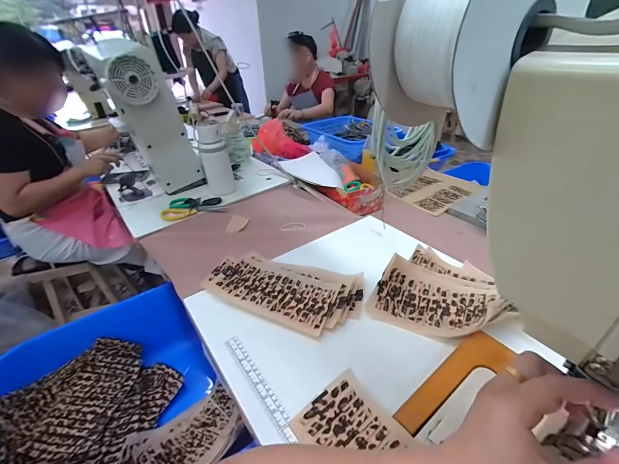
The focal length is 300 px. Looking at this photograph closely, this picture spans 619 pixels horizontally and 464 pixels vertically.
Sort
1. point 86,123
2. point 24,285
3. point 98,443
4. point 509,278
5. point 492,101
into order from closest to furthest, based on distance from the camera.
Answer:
point 492,101
point 509,278
point 98,443
point 24,285
point 86,123

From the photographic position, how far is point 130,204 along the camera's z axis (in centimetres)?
96.5

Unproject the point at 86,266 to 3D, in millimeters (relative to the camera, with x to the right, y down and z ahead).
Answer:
(-848, 133, 1156)

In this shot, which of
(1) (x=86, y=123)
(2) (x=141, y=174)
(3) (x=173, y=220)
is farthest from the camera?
(1) (x=86, y=123)

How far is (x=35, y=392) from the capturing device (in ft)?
2.198

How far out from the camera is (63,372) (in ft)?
2.344

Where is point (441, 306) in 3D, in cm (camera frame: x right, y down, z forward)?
(23.6, 13.3, 54.0)

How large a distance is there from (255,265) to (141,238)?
0.369 meters

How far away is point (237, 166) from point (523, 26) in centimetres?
107.8

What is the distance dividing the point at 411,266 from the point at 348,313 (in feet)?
0.508

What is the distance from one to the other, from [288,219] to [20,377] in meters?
0.708

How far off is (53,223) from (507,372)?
1364mm

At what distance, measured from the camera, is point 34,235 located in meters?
1.019

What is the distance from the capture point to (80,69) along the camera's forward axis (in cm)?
101.2

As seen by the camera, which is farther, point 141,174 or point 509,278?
point 141,174

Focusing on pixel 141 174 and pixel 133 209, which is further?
pixel 141 174

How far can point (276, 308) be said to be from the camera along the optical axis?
55.5 centimetres

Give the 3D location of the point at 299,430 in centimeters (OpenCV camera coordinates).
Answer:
(-1.3, 25.9, 39.6)

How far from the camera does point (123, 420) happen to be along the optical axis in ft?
2.161

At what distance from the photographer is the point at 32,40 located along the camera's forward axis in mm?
919

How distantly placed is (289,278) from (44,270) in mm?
1042

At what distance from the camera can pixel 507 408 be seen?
202mm

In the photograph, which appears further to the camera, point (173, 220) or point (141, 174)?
point (141, 174)
